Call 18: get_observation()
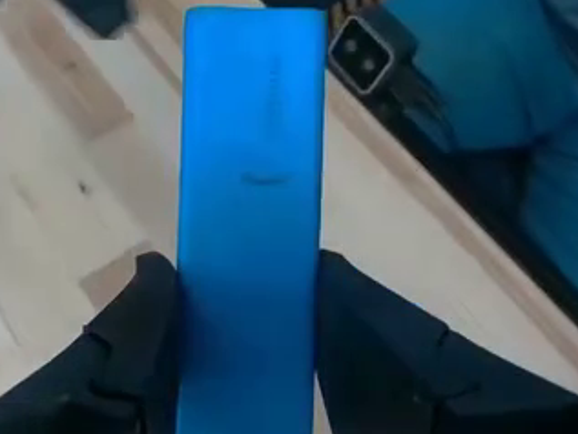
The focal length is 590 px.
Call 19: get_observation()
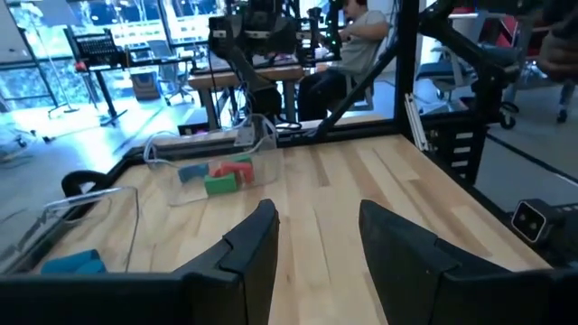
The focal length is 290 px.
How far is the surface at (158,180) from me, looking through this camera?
67.7 centimeters

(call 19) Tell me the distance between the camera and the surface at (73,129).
412.7 centimeters

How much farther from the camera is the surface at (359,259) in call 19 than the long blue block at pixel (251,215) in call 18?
30.3 centimeters

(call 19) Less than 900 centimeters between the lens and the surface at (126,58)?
yep

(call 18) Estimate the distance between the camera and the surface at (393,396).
7.3 centimeters

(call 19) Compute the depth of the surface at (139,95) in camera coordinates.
460.2 centimeters

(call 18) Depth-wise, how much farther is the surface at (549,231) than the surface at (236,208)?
65.9 centimeters

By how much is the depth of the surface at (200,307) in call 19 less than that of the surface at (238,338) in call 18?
6.2 centimeters

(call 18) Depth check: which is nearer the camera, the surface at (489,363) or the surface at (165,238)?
the surface at (489,363)

